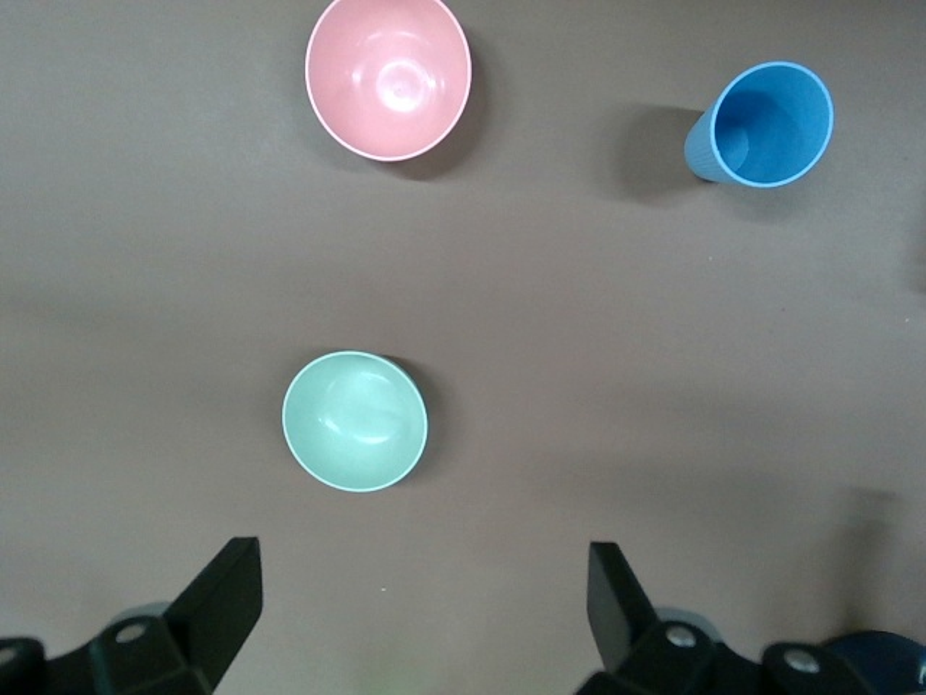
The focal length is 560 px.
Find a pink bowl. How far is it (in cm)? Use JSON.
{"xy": [387, 61], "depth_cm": 48.5}
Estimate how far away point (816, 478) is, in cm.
54.1
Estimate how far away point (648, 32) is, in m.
0.47
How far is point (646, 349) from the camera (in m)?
0.53
